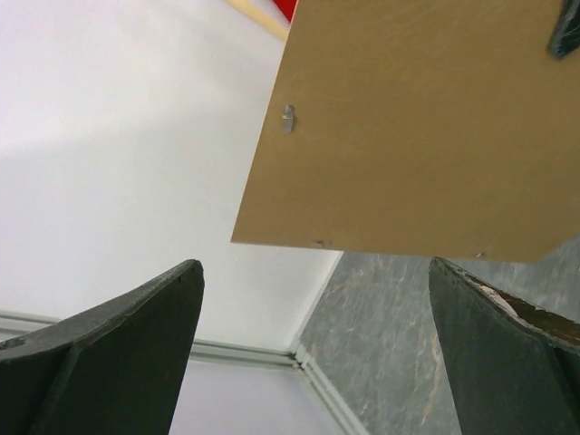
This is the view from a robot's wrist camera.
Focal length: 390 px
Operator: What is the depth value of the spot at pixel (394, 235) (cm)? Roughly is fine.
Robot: ~38cm
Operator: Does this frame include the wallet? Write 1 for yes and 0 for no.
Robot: 0
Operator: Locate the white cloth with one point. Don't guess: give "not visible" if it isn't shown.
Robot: not visible
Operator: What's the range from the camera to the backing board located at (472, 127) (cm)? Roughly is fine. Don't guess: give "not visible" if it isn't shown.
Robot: ~28cm
